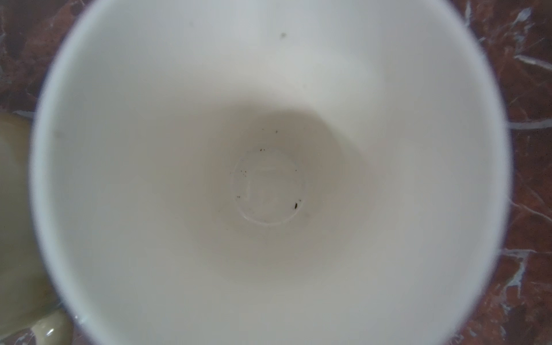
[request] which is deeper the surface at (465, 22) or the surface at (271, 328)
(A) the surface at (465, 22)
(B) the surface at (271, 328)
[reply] A
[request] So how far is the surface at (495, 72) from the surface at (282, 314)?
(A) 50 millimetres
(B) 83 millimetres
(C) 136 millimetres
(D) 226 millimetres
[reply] D
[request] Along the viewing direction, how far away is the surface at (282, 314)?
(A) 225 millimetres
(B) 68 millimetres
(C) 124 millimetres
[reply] B
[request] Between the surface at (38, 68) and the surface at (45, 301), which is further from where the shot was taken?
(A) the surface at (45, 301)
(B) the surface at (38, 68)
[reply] B
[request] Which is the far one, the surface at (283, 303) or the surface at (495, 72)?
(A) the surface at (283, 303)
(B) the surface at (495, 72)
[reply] B
